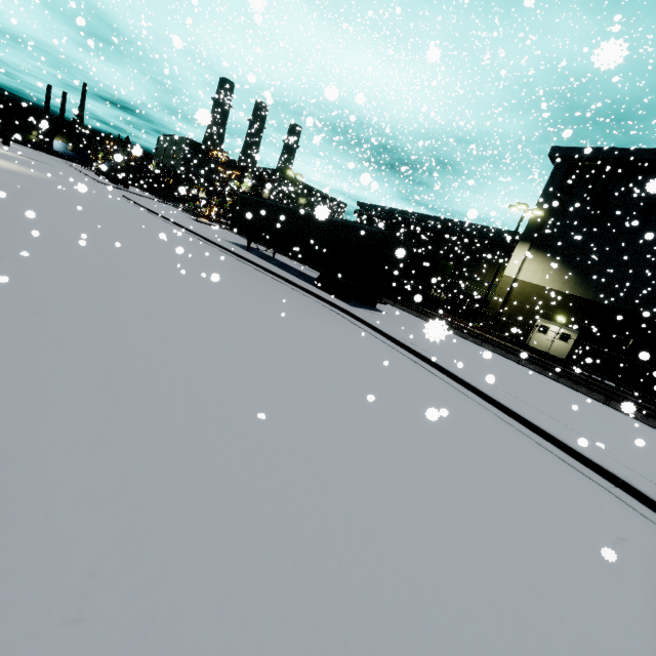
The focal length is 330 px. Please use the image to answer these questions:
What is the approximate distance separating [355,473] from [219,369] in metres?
2.83

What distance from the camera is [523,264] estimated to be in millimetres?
28688

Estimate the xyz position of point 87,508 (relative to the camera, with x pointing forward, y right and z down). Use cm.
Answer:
(258, -189, 142)

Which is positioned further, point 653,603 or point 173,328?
point 173,328

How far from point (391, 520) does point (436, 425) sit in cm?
309

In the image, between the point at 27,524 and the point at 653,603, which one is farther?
the point at 653,603

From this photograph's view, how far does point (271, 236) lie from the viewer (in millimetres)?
21094

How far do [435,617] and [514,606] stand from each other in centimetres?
96

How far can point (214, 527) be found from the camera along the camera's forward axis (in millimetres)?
2781

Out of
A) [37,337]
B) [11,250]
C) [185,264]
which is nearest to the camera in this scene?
[37,337]

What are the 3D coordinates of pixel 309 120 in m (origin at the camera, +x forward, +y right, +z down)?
(4.78, -0.28, -3.03)

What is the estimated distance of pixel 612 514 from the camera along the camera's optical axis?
211 inches

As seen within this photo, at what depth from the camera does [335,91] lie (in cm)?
211

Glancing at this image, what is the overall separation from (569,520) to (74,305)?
29.0 feet

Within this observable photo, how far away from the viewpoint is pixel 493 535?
3.86 meters

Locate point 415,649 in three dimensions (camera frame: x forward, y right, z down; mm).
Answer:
(2402, 642, 2354)

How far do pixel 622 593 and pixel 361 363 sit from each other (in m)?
5.79

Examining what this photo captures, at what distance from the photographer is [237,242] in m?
27.6

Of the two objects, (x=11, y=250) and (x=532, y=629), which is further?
(x=11, y=250)

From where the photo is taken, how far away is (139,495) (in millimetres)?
2838

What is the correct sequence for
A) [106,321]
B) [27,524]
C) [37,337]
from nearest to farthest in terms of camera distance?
[27,524]
[37,337]
[106,321]

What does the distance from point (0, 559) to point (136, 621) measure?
0.97 meters

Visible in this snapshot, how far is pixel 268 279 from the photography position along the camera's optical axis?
647 inches
